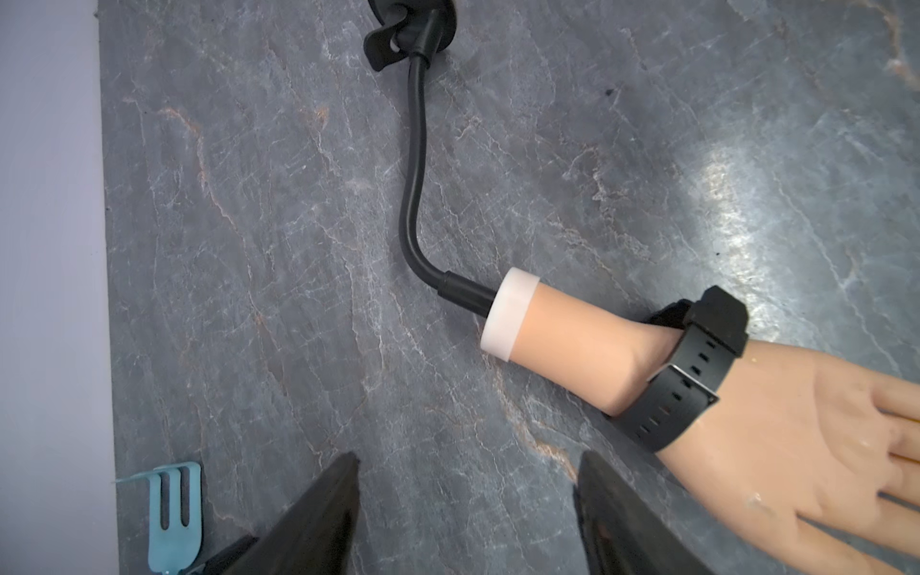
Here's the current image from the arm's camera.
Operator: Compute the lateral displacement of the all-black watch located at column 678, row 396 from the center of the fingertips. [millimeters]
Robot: 92 mm to the right.
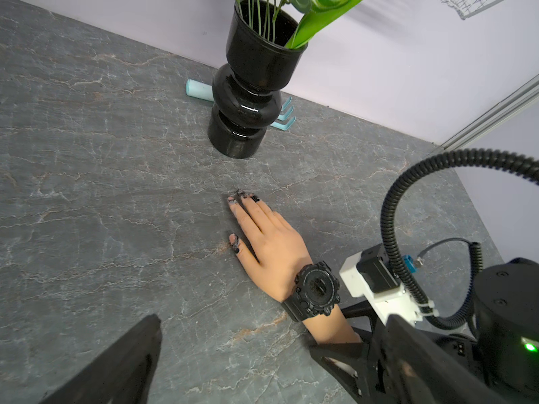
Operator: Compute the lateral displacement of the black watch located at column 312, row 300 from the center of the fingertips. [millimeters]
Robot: 49 mm to the right.
